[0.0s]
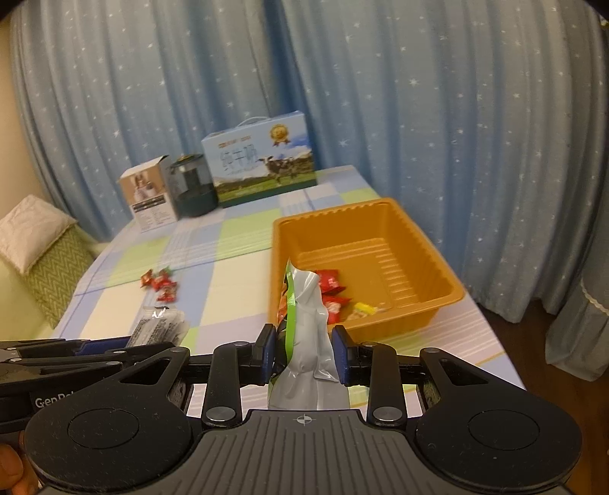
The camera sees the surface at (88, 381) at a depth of 0.09 metres.
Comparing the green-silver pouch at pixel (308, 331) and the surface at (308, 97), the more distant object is the surface at (308, 97).
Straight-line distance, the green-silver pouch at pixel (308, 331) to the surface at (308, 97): 0.83 metres.
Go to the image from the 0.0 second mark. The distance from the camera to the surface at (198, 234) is 0.66 metres.
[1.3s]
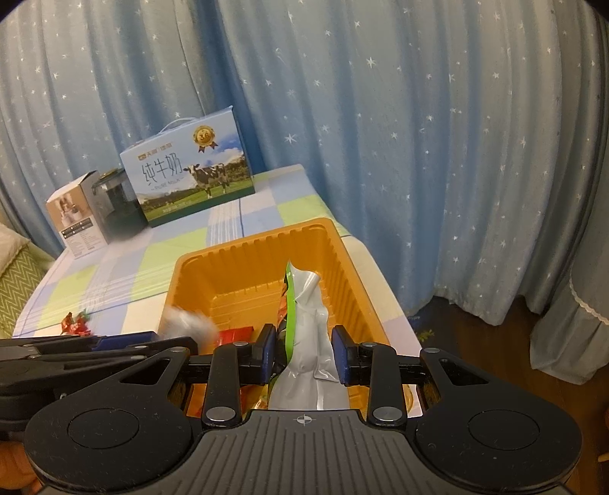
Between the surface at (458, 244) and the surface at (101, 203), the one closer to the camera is the surface at (101, 203).
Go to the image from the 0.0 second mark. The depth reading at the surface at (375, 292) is 0.40 metres.
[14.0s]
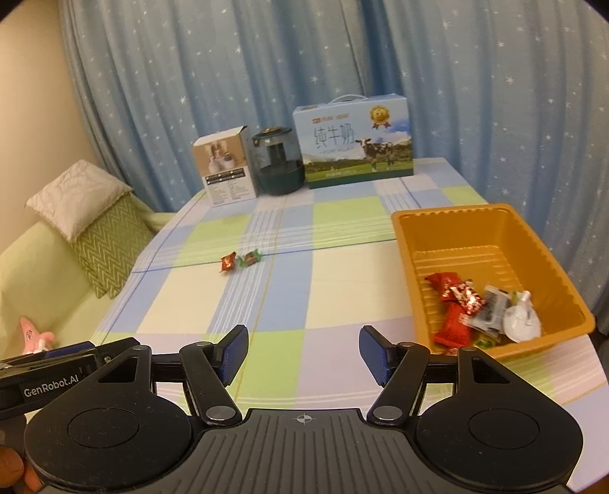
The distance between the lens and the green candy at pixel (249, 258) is 0.50 metres.
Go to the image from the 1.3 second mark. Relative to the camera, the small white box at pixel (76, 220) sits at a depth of 0.55 metres.
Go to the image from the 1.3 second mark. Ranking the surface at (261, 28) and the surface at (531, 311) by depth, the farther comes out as the surface at (531, 311).
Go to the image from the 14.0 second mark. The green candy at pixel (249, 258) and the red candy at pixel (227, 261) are 0.04 metres apart.
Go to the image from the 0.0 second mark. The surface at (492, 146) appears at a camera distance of 0.78 metres.
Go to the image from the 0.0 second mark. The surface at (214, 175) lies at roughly 0.71 metres from the camera.
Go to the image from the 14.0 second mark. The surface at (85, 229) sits 0.99 metres from the camera.
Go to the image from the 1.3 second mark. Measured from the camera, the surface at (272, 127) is 0.72 metres away.
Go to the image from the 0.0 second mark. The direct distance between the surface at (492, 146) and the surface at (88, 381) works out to 1.13 metres.
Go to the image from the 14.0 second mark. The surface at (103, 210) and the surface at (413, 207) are 1.27 metres apart.
